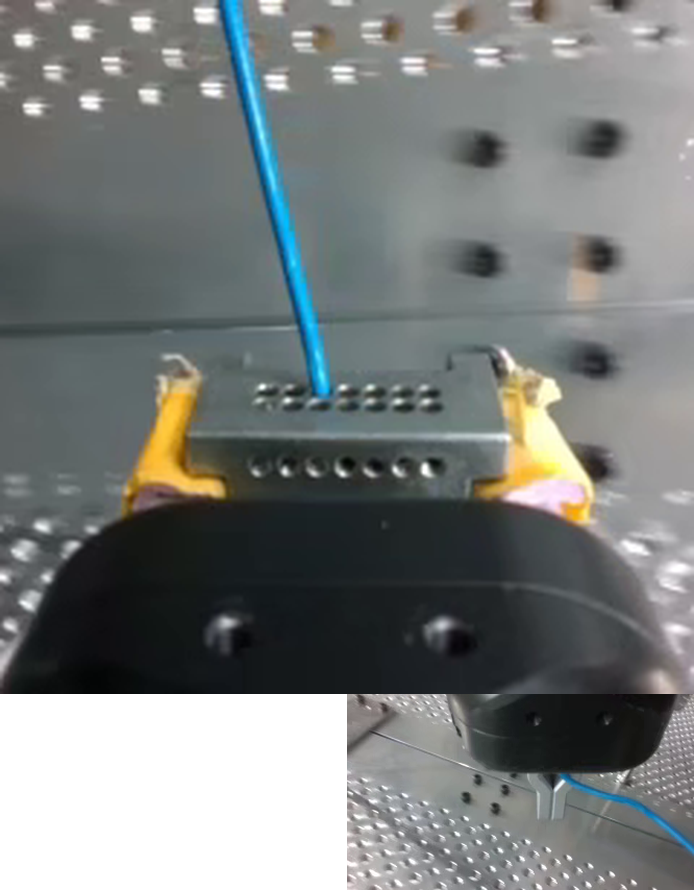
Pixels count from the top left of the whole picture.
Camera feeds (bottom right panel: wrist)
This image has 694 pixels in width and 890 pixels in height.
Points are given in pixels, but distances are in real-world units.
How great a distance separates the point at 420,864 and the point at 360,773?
0.390 ft

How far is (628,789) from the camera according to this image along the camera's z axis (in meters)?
0.382

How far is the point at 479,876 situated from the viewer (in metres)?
0.254

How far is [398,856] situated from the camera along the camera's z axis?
9.93 inches

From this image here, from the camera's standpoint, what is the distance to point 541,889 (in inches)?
10.18

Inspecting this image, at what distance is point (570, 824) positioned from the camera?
0.320 m

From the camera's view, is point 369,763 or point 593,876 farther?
point 369,763

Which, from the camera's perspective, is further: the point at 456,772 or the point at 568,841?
the point at 456,772

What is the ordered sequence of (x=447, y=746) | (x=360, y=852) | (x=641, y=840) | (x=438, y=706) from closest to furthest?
1. (x=360, y=852)
2. (x=641, y=840)
3. (x=447, y=746)
4. (x=438, y=706)

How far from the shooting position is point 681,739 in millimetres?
503

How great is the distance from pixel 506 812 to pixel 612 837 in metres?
0.111

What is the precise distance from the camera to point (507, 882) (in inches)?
10.06

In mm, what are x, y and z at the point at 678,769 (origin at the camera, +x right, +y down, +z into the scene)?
(218, -31, 437)

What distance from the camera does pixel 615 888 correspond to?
0.274m

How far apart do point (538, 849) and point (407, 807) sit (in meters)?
0.125

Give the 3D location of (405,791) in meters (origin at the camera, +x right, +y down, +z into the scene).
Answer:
(-0.108, 0.000, 0.303)

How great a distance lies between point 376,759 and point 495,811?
0.133 metres
